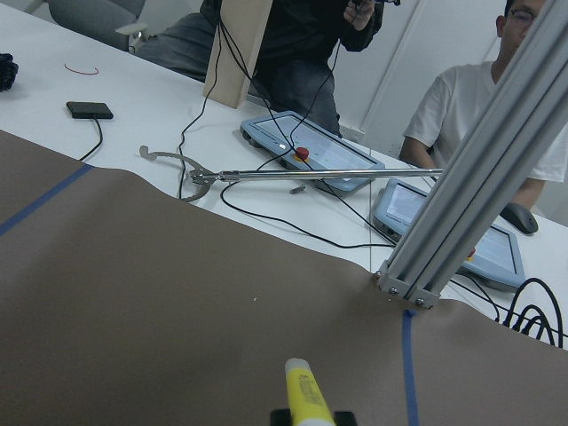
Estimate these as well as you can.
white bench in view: yes
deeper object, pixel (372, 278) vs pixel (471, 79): pixel (471, 79)
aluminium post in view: yes
